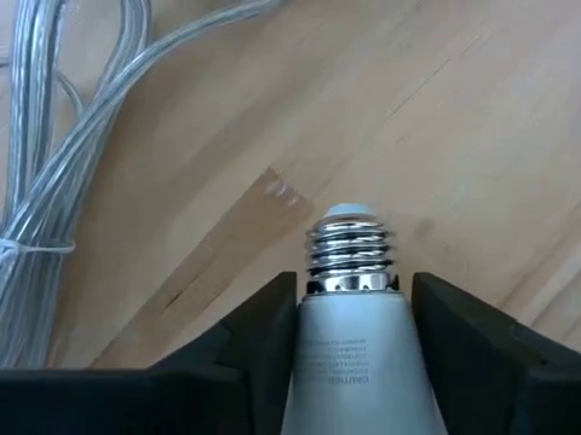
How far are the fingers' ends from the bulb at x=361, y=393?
approx. 3.3 centimeters
